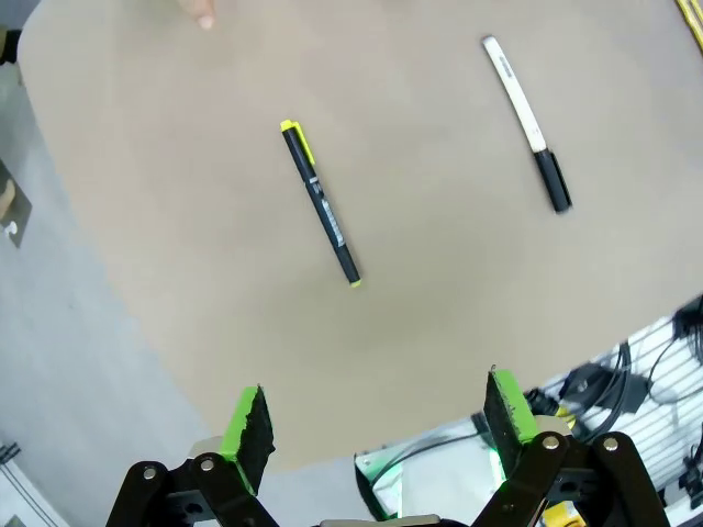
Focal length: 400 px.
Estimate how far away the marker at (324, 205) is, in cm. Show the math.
Real size ≈ 13.6 cm
Edge pixels: (287, 119), (358, 285)
Size in pixels = √((358 - 287)² + (285 - 119)²) = 181 px
Depth = focal length × real size / size in pixels = 400 × 13.6 / 181 = 30.1 cm
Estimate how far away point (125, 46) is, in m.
0.278
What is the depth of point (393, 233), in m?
0.297
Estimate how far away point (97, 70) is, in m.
0.288
